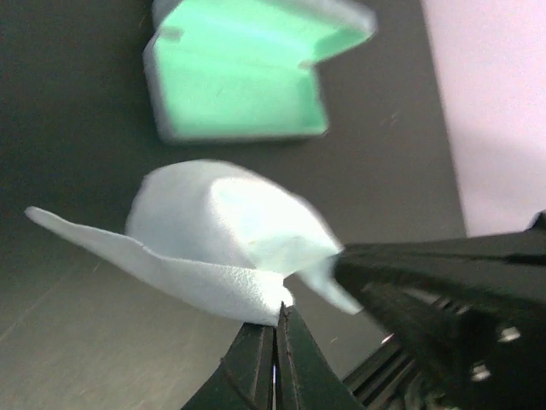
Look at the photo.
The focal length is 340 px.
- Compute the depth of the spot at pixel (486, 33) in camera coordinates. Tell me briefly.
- The camera sees the spot at pixel (486, 33) at a depth of 0.606 metres.
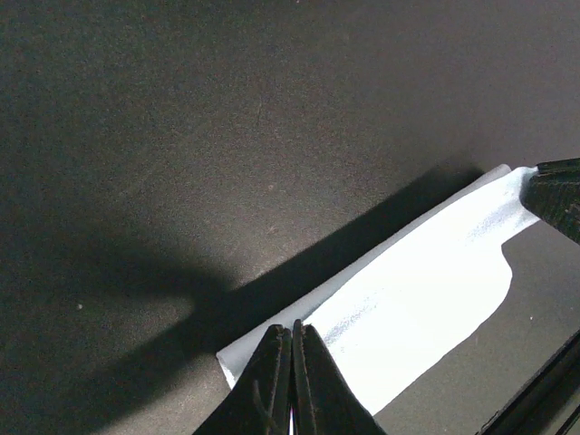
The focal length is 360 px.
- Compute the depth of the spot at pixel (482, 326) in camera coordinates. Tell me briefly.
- The camera sees the spot at pixel (482, 326) at a depth of 0.173 metres.
